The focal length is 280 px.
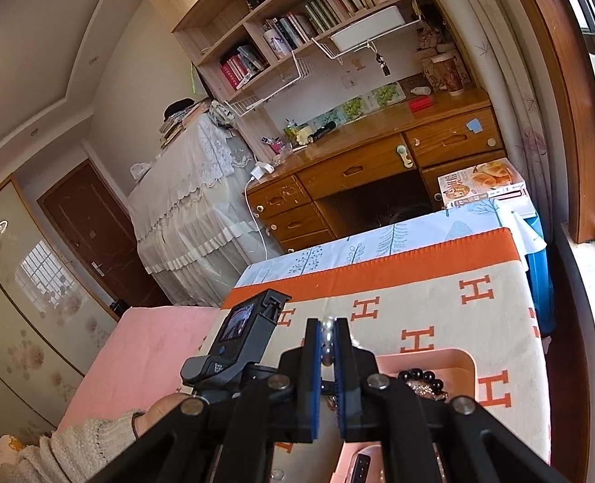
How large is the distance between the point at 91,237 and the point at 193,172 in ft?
7.416

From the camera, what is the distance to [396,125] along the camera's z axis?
2.936ft

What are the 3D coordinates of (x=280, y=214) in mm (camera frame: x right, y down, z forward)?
(-82, -133, 1366)

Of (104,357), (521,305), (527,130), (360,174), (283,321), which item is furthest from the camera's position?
(104,357)

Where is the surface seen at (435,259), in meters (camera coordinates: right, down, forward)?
(0.220, 0.028, 0.408)

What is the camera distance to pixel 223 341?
28.0 cm

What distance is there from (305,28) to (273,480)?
60.38 inches

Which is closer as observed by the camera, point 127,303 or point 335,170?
point 335,170

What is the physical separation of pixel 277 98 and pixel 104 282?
2.824 meters

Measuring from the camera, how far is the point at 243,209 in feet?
4.932

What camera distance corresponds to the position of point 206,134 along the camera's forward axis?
4.585 feet

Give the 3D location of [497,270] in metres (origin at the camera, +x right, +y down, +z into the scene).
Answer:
(0.275, 0.038, 0.315)

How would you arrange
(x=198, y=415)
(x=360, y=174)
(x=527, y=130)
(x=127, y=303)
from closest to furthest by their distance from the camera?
(x=198, y=415) → (x=527, y=130) → (x=360, y=174) → (x=127, y=303)

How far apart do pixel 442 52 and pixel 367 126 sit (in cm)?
52.3

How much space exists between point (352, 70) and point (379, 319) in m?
1.337

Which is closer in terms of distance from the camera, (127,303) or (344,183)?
(344,183)

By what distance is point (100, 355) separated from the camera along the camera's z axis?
153.4cm

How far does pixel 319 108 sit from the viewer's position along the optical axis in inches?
57.60

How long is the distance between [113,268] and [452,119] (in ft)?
11.636

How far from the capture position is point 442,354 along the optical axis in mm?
247

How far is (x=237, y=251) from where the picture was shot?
1554mm

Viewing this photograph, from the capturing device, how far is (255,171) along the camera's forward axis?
1.379m

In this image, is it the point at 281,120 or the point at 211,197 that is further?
the point at 281,120
